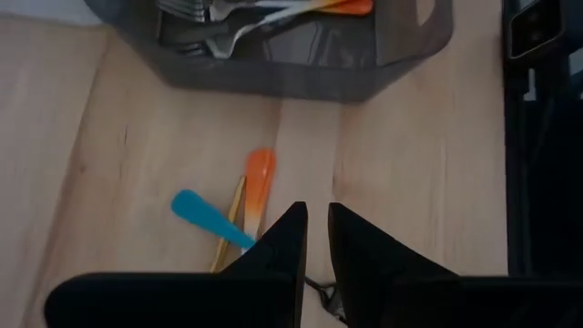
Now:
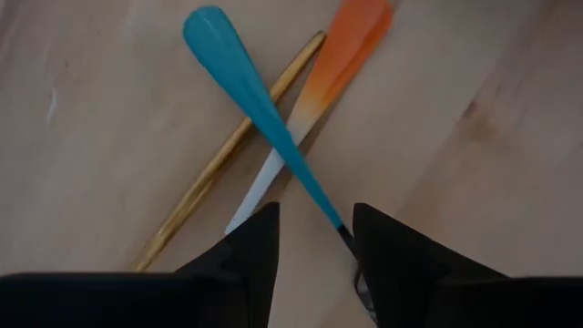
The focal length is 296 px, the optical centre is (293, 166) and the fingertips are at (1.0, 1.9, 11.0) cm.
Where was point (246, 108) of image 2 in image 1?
[219, 233]
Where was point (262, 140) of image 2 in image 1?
[234, 246]
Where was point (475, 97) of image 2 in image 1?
[333, 174]
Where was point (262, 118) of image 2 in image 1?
[231, 234]
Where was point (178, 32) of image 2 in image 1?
[163, 205]
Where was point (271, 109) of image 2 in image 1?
[234, 227]
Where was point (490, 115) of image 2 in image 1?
[344, 179]
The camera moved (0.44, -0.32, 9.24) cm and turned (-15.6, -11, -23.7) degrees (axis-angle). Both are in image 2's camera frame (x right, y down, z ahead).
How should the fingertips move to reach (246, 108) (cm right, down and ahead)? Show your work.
Same point in image 1: (219, 233)
Lens distortion: small
Corrected for the turn = (219, 233) rotated by (15.6, 11, 23.7) degrees = (273, 130)
Parallax in x = 273 - 246 = 27 px
Pixels from centre = 273 - 293 = -20 px
Depth = (focal length · move right - pixels from centre · move ahead) / parallax = (296 · 0.44 - (-20) · 9.24) / 27 = (130.24 - (-184.8)) / 27 = 315.04 / 27 = 11.7 cm
Right of the camera = (x - centre x) · depth / focal length = (246 - 293) · 11.7 / 296 = -1.9 cm
Down from the camera = (y - centre y) · depth / focal length = (108 - 166) · 11.7 / 296 = -2.3 cm
From the fingertips = (right, down, depth) - fingertips = (-1.9, -2.3, 11.7) - (1.0, 1.9, 11.0) = (-2.9, -4.2, 0.7) cm
Would the fingertips close on that exact spot? no
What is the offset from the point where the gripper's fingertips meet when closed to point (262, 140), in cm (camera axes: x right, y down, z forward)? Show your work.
Same point in image 1: (234, 246)
Lens distortion: small
Corrected for the turn = (234, 246) rotated by (15.6, 11, 23.7) degrees = (282, 147)
Parallax in x = 282 - 262 = 20 px
Pixels from centre = 282 - 293 = -11 px
Depth = (focal length · move right - pixels from centre · move ahead) / parallax = (296 · 0.44 - (-11) · 9.24) / 20 = (130.24 - (-101.64)) / 20 = 231.88 / 20 = 11.6 cm
Right of the camera = (x - centre x) · depth / focal length = (262 - 293) · 11.6 / 296 = -1.2 cm
Down from the camera = (y - centre y) · depth / focal length = (140 - 166) · 11.6 / 296 = -1.0 cm
From the fingertips = (right, down, depth) - fingertips = (-1.2, -1.0, 11.6) - (1.0, 1.9, 11.0) = (-2.2, -2.9, 0.6) cm
Would the fingertips close on that exact spot? no
